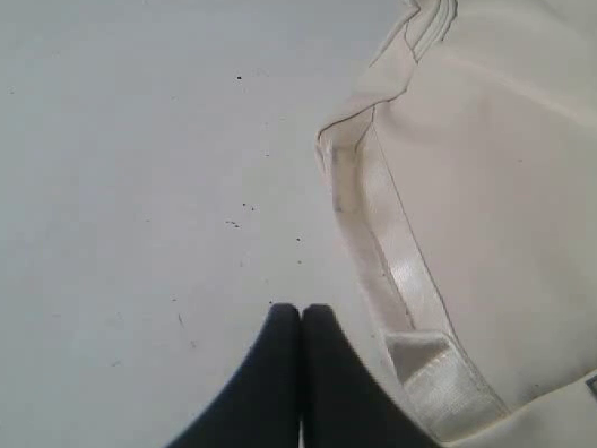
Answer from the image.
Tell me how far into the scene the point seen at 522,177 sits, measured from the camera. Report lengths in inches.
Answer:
About 9.2 in.
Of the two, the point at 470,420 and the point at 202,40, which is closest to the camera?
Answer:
The point at 470,420.
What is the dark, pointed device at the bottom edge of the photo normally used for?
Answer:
Grasping objects
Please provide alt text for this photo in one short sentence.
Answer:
A cream-coloured fabric item lies on a pale, speckled surface near a dark gripper.
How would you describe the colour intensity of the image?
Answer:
Muted and pale
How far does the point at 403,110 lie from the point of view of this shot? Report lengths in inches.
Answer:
About 12.2 in.
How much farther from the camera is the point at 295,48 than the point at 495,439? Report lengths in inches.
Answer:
About 9.9 in.
